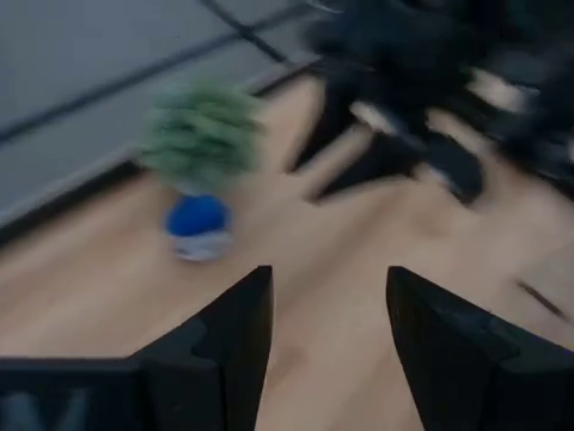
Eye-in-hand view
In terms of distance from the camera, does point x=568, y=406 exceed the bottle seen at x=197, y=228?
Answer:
no
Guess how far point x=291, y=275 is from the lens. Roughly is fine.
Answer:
~48 cm
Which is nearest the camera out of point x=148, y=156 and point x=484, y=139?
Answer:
point x=148, y=156
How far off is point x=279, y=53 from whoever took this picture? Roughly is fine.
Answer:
~212 cm
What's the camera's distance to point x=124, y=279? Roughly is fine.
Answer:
~44 cm
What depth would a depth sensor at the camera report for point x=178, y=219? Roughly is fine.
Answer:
~40 cm
